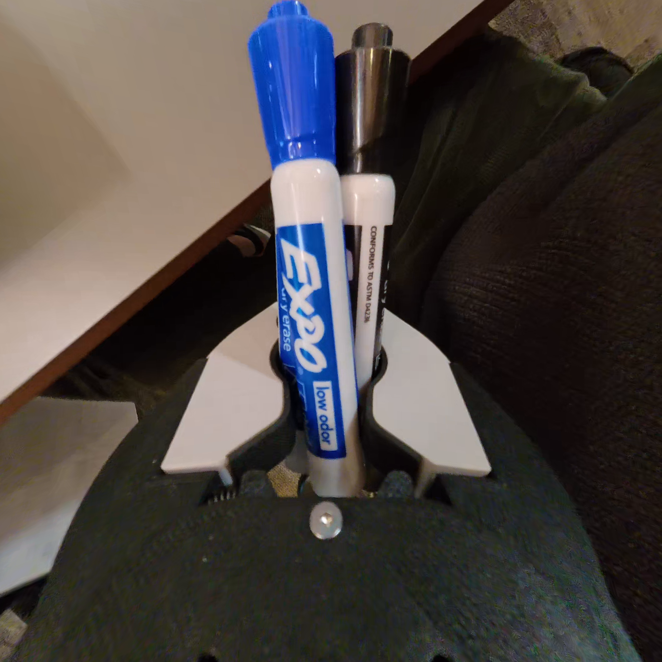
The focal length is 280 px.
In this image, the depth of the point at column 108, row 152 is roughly 5.1 in.
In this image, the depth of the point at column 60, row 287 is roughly 5.4 in.
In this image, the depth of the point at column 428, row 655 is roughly 1.5 in.
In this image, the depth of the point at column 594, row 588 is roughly 1.8 in.
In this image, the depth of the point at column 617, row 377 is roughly 4.3 in.
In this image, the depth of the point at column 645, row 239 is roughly 4.7 in.
